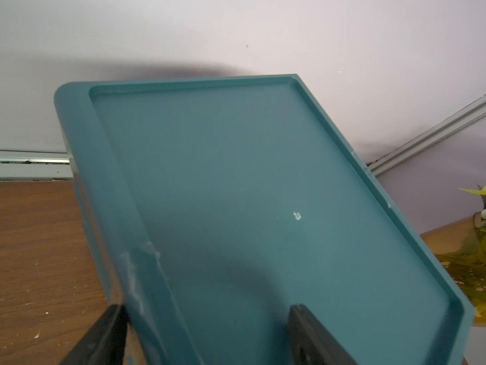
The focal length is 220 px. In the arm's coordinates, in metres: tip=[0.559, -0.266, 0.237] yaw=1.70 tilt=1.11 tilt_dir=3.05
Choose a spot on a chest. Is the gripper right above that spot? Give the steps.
Chest: at (239, 173)
Where the gripper would land: (212, 301)
Error right in the picture ~ 0.014 m
Error up in the picture ~ 0.062 m
Picture right, in the arm's axes = (cos(yaw), sin(yaw)) = (cos(1.70), sin(1.70)) = (-0.129, 0.992)
Picture up, in the arm's axes = (-sin(yaw), cos(yaw)) = (-0.992, -0.129)
Move = error right * picture right + error up * picture up = 0.014 * (-0.129, 0.992) + 0.062 * (-0.992, -0.129) = (-0.063, 0.006) m
Target = tip + move = (0.559, -0.266) + (-0.063, 0.006) = (0.496, -0.260) m
Distance to move = sqrt((-0.063)**2 + 0.006**2) = 0.063 m
Lined up (within 0.02 m)? 0.063 >= 0.02, so no
